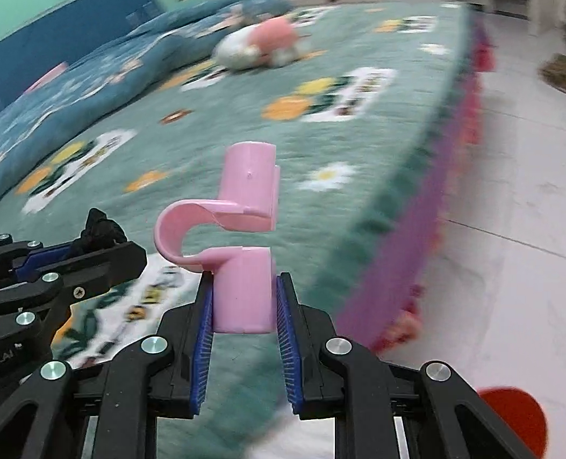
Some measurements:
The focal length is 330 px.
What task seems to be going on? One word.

Tidying

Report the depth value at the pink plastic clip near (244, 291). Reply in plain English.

I'd estimate 11.0 cm.

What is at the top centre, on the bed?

A pink and white plush toy

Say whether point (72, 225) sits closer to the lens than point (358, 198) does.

no

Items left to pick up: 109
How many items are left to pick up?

There are 109 items left to pick up.

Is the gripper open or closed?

Closed on a pink object

